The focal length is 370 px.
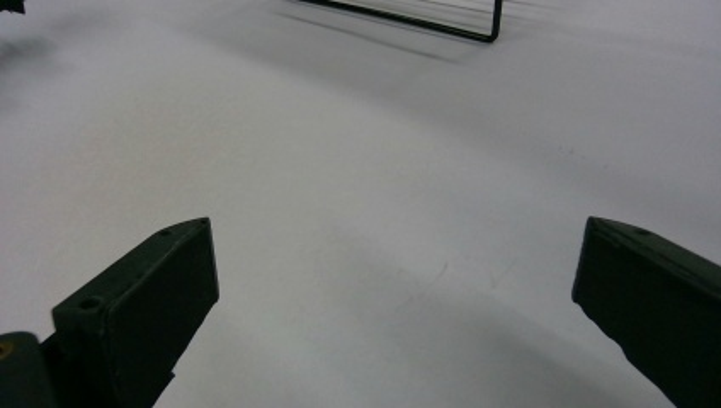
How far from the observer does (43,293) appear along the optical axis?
175 mm

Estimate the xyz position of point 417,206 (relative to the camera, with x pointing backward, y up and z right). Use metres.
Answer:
(-0.164, -0.001, 0.025)

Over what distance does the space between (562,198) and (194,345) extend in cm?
16.0

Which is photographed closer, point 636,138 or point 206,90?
point 636,138

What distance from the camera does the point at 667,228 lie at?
136 millimetres

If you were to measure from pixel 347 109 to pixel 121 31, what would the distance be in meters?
0.282

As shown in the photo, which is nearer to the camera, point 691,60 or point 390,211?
point 390,211

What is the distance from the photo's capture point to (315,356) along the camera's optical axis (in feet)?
0.435

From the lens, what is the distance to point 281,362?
0.133m

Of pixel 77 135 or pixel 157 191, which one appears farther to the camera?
pixel 77 135

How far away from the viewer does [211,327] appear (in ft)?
0.482

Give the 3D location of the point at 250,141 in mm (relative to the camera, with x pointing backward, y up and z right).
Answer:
(-213, 36, -63)

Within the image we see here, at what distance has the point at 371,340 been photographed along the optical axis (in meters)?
0.132

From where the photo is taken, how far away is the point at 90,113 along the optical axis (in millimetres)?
268

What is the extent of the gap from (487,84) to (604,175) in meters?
0.081

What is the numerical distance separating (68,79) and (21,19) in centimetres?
21.8

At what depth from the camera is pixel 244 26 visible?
0.306m

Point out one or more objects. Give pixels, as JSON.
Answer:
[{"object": "wire rack", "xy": [425, 21]}]
